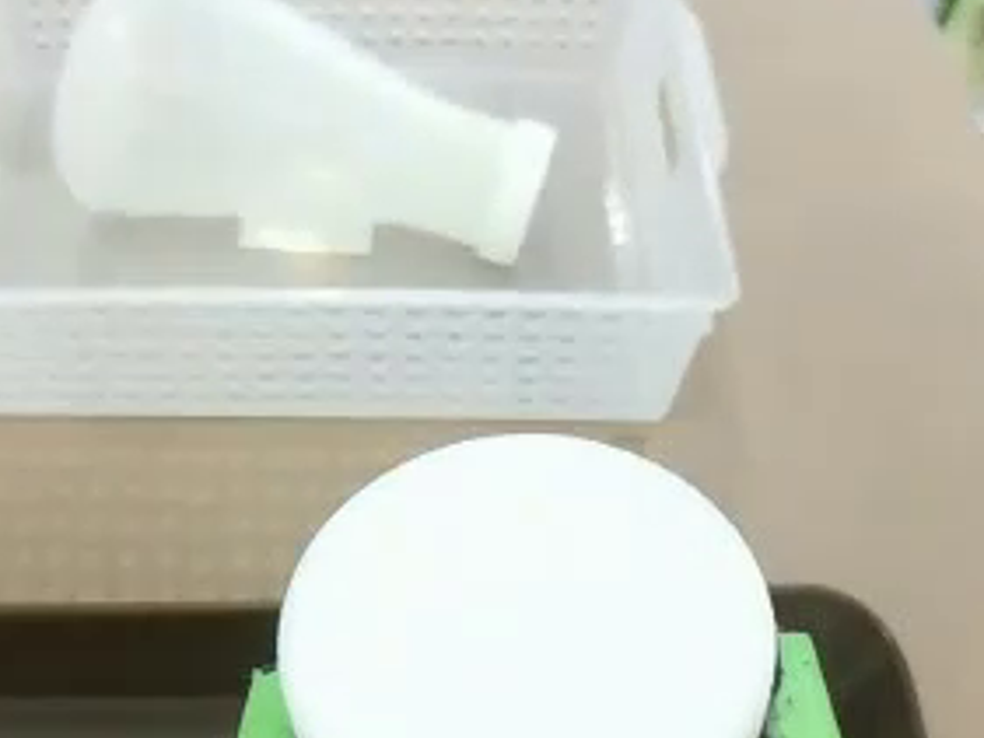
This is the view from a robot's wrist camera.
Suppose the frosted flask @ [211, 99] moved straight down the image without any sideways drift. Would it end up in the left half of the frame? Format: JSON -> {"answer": "yes"}
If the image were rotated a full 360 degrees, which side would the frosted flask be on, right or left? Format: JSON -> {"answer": "left"}
